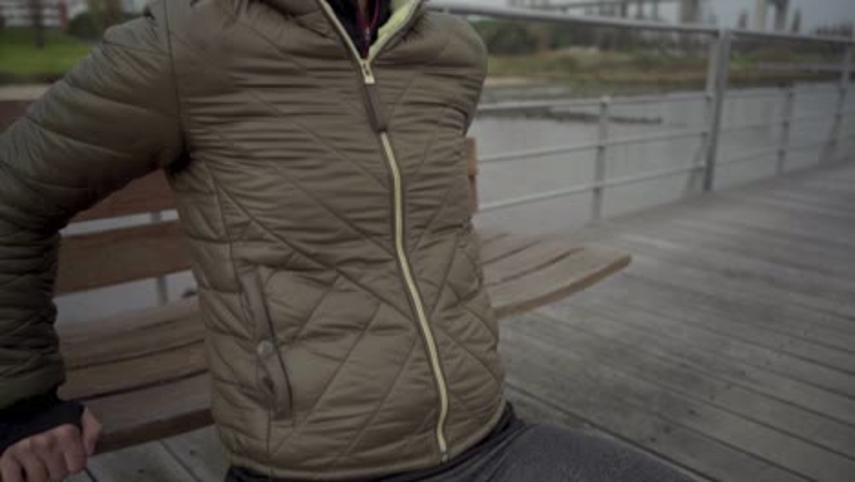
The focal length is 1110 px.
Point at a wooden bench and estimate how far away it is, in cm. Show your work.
Position in the image: (172, 335)
Opposite edges: (63, 340), (627, 258)
Size in pixels = √((627 - 63)² + (340 - 258)²) = 570 px
True size ≈ 140.9 cm
Depth = focal length × true size / size in pixels = 1110 × 140.9 / 570 = 274.4 cm
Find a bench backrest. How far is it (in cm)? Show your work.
Position in the image: (137, 241)
Opposite edges: (61, 256), (474, 154)
Size in pixels = √((474 - 61)² + (256 - 154)²) = 425 px
True size ≈ 110.8 cm
Depth = focal length × true size / size in pixels = 1110 × 110.8 / 425 = 289.4 cm
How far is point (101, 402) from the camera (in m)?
2.37
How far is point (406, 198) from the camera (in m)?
2.25
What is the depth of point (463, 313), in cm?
232.9
